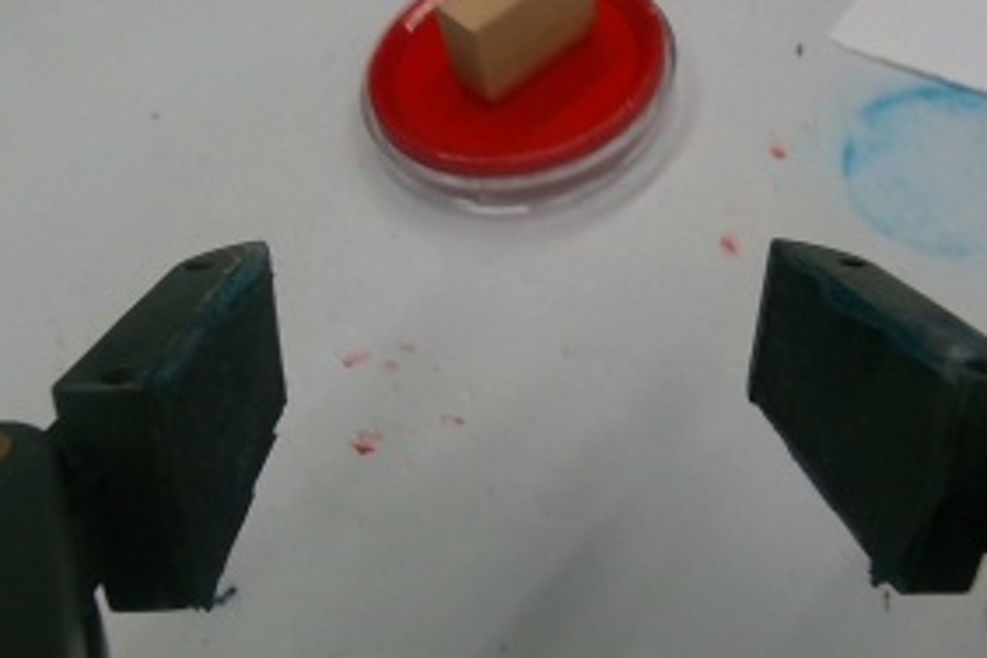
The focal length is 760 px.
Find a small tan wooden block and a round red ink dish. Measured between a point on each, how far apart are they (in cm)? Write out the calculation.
Small tan wooden block: pixel (519, 15), depth ≈ 17.0 cm
Round red ink dish: pixel (526, 152), depth ≈ 17.6 cm
Offset across the image ≈ 2.9 cm
Depth offset = 17.6 − 17.0 = 0.6 cm
Straight-line distance = √(offset across the image² + depth offset²) = √(2.9² + 0.6²) = 3.0 cm
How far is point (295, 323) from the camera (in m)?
0.182
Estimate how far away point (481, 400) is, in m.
0.163
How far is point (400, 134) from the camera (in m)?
0.185
